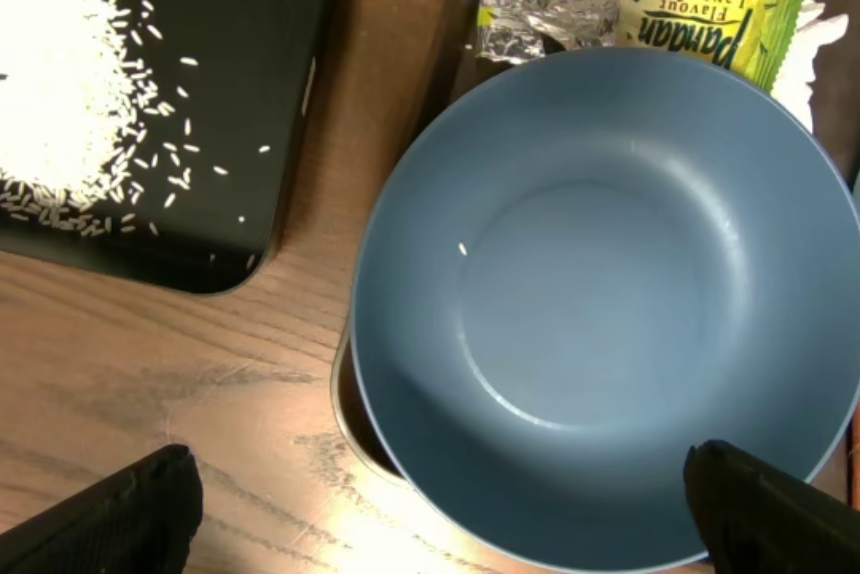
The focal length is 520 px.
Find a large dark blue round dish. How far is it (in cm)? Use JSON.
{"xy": [615, 297], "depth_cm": 24.2}
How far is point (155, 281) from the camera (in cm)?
21.5
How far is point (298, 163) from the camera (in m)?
0.237
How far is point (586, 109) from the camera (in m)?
0.220
